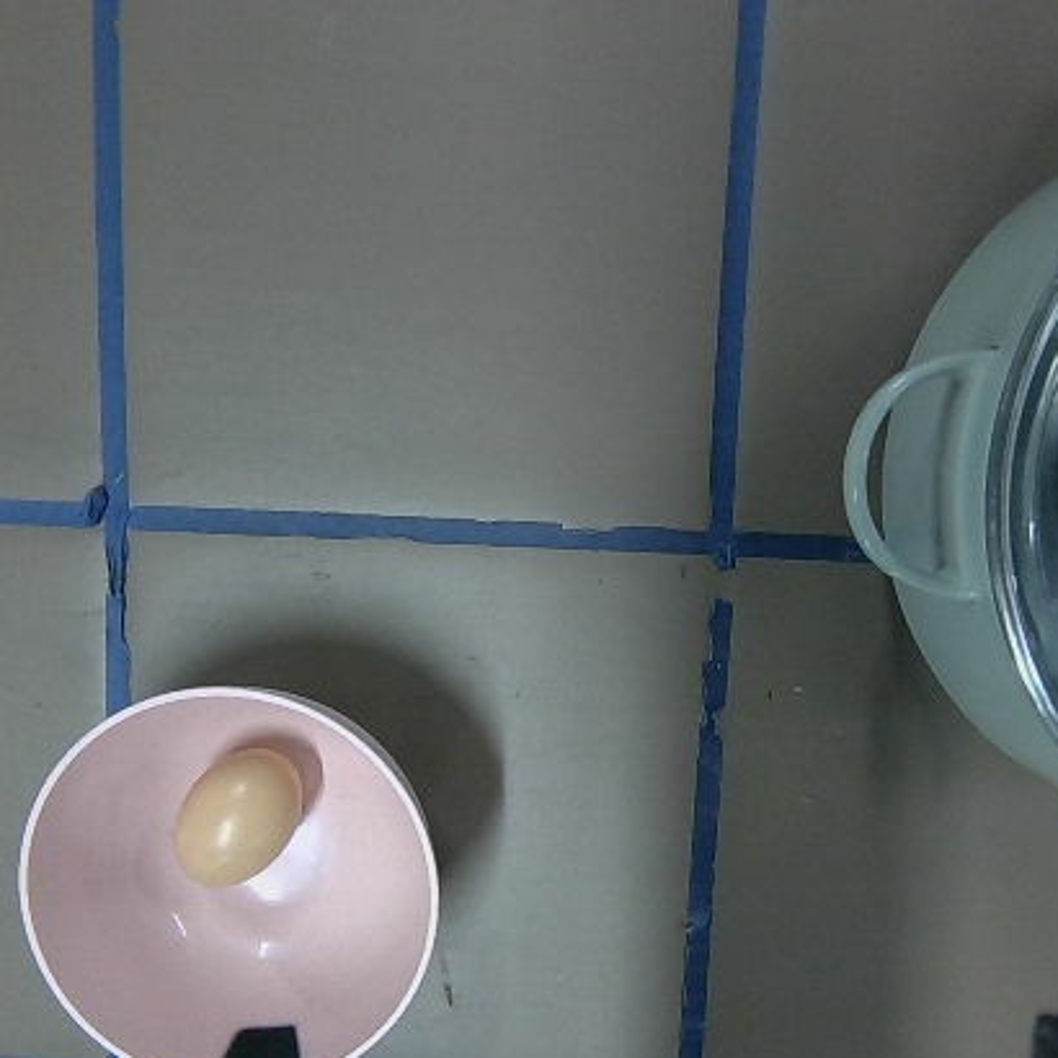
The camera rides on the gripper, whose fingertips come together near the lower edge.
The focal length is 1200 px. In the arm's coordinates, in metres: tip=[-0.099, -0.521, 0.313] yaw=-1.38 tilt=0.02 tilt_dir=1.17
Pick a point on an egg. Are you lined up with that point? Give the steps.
Egg: at (238, 811)
Going straight down, the gripper lands at: (615, 685)
Gap right in the image ≈ -0.142 m
Gap up in the image ≈ -0.039 m
Image right, in the arm's axes = (cos(yaw), sin(yaw)) = (cos(-1.38), sin(-1.38)) = (0.190, -0.982)
Image up, in the arm's axes = (-sin(yaw), cos(yaw)) = (0.982, 0.190)
Move = gap right · image right + gap up · image up = -0.142 · (0.190, -0.982) + (-0.039) · (0.982, 0.190) = (-0.065, 0.132) m
Target = tip + move = (-0.099, -0.521) + (-0.065, 0.132) = (-0.164, -0.389) m
Length of the move = √((-0.065)² + 0.132²) = 0.147 m
Lined up (within 0.02 m)? 0.147 ≥ 0.02, so no
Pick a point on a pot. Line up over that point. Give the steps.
Pot: at (945, 605)
Going straight down, the gripper lands at: (615, 685)
Gap right in the image ≈ 0.106 m
Gap up in the image ≈ 0.039 m
Image right, in the arm's axes = (cos(yaw), sin(yaw)) = (cos(-1.38), sin(-1.38)) = (0.190, -0.982)
Image up, in the arm's axes = (-sin(yaw), cos(yaw)) = (0.982, 0.190)
Move = gap right · image right + gap up · image up = 0.106 · (0.190, -0.982) + 0.039 · (0.982, 0.190) = (0.058, -0.097) m
Target = tip + move = (-0.099, -0.521) + (0.058, -0.097) = (-0.041, -0.618) m
Length of the move = √(0.058² + (-0.097)²) = 0.113 m
Lined up to begin with (within 0.02 m)? 0.113 ≥ 0.02, so no
